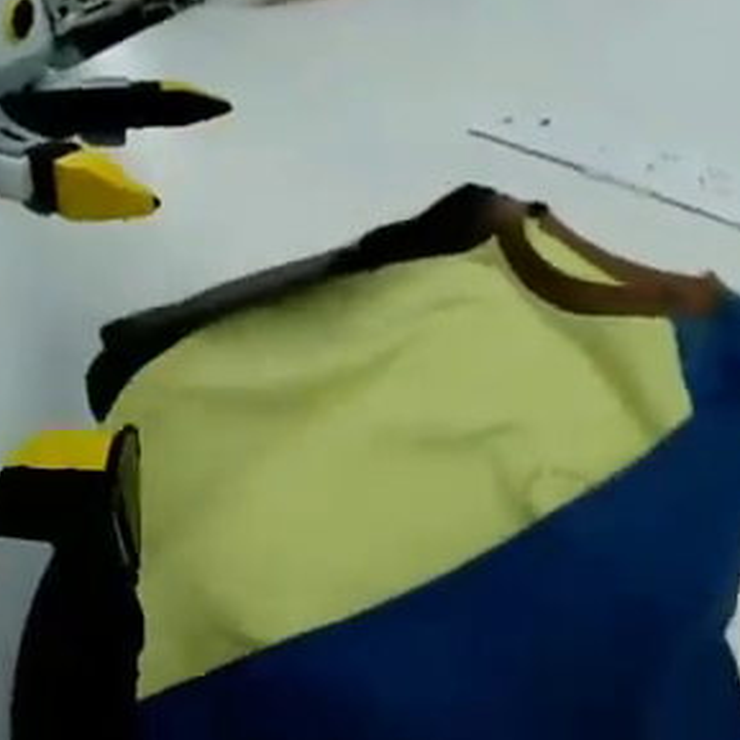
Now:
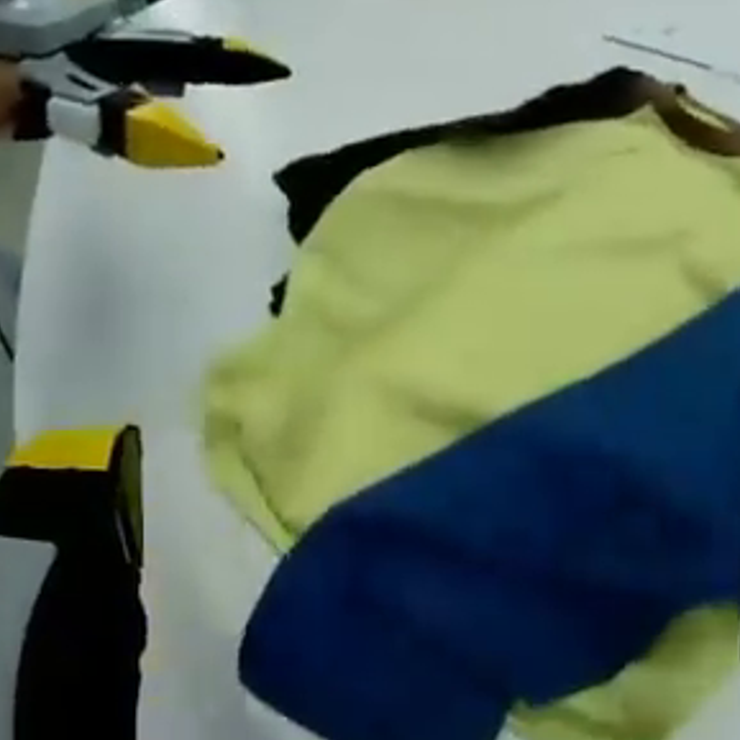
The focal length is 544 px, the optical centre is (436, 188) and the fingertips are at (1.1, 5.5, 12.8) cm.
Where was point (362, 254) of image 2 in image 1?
[177, 431]
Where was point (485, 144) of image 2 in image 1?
[298, 304]
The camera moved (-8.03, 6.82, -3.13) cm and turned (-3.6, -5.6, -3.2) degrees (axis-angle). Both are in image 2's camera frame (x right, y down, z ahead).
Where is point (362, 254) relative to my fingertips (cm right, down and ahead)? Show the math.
Same point in image 1: (177, 431)
Lens distortion: too large to triangulate
Depth ≈ 25.4 cm
Right of the camera = (x - centre x) · depth / focal length = (362 - 436) · 25.4 / 544 = -3.5 cm
Down from the camera = (y - centre y) · depth / focal length = (254 - 188) · 25.4 / 544 = 3.1 cm
From the fingertips = (right, down, depth) - fingertips = (-3.5, 3.1, 25.4) - (1.1, 5.5, 12.8) = (-4.6, -2.4, 12.6) cm
Between the fingers? no
